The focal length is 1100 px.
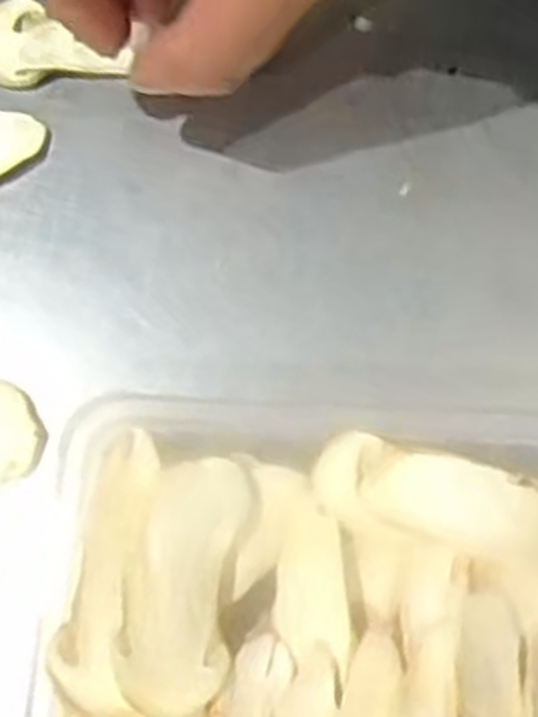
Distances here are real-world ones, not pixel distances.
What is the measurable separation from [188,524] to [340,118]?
0.437 ft

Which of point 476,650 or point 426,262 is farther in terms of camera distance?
point 426,262

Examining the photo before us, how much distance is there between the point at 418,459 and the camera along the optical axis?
0.888ft

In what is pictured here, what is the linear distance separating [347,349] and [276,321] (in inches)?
0.84

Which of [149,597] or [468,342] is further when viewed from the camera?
[468,342]

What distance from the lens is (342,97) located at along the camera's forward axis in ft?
1.079

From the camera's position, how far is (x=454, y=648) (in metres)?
0.261

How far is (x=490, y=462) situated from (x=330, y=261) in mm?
78

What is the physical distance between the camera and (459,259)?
31.7cm

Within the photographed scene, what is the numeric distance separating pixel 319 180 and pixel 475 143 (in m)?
0.048

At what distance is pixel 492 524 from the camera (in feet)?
0.888

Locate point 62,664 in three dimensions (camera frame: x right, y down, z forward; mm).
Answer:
(-47, 70, 256)

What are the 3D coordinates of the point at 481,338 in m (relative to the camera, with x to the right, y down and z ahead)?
(0.060, -0.006, 0.306)

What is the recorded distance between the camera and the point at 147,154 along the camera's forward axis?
325 millimetres

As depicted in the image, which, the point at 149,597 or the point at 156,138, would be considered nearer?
the point at 149,597

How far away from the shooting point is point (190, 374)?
30.3 centimetres

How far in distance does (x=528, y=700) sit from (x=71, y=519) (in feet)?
0.378

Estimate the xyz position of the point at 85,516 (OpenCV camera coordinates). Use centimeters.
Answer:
(-4.4, 3.8, 26.9)

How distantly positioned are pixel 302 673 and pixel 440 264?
12.2 centimetres

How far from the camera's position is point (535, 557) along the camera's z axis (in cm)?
27.1

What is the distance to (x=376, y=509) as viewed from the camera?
0.271 meters
